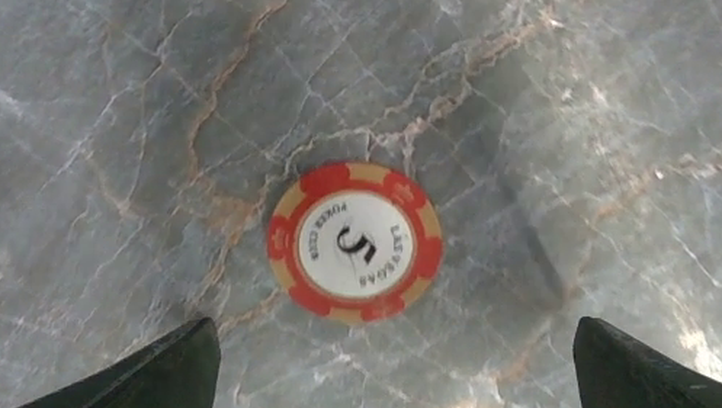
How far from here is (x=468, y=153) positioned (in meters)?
0.139

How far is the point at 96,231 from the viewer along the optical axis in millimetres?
146

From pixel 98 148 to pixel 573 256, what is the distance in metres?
0.110

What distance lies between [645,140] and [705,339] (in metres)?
0.059

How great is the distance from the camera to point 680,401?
0.289ft

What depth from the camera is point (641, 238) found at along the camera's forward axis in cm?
14.6

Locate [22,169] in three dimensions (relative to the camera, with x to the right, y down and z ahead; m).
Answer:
(-0.072, -0.007, 0.140)

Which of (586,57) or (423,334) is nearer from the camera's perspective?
(586,57)

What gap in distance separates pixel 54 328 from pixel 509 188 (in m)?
0.113

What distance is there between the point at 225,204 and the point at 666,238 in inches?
4.09

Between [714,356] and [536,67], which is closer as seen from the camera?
[536,67]

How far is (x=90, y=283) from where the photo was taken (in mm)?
150

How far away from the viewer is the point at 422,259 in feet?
0.481

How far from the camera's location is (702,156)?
13.9 cm

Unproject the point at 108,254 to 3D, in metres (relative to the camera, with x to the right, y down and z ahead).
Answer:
(-0.058, 0.012, 0.147)

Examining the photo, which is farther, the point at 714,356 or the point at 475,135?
the point at 714,356

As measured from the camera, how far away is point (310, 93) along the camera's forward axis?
0.135 metres

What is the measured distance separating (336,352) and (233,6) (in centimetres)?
8.3

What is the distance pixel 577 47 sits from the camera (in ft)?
0.431

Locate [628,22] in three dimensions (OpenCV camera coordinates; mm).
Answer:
(56, -37, 130)

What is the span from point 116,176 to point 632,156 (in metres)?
0.114
